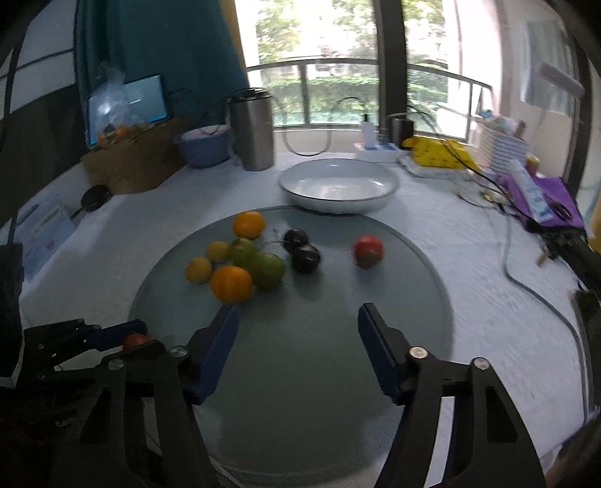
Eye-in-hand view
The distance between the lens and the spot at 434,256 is 21.7cm.
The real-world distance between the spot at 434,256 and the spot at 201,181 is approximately 43.2cm.
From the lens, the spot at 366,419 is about 11.1cm away.
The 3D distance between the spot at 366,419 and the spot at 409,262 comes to 15.5cm.
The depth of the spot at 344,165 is 38.4cm.
